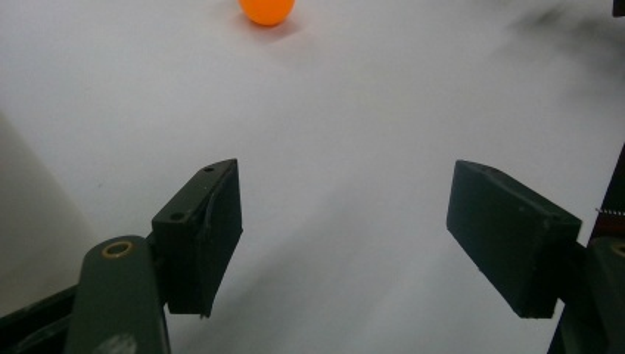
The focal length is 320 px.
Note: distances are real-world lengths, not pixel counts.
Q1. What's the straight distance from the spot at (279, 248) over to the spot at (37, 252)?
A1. approx. 89 mm

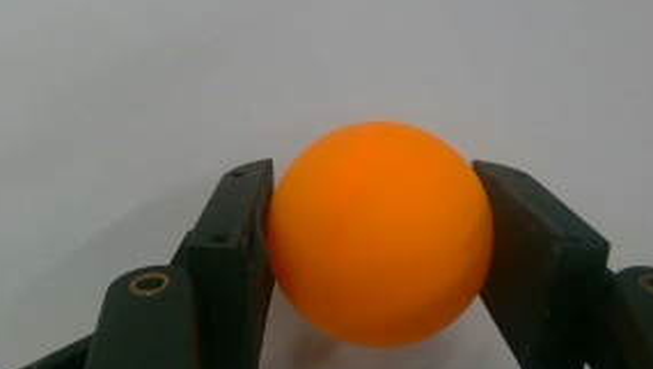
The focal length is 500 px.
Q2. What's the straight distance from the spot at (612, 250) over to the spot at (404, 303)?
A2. approx. 92 mm

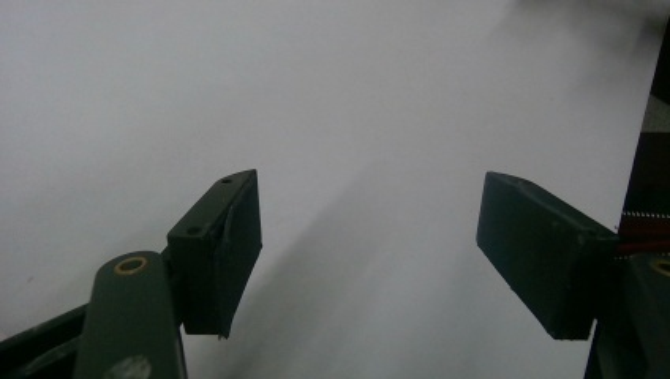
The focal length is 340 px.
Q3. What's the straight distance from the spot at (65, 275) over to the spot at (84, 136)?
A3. approx. 61 mm

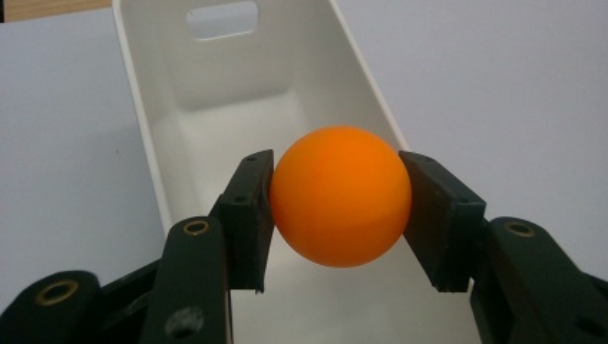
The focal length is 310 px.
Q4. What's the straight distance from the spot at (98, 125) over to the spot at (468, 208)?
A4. approx. 246 mm

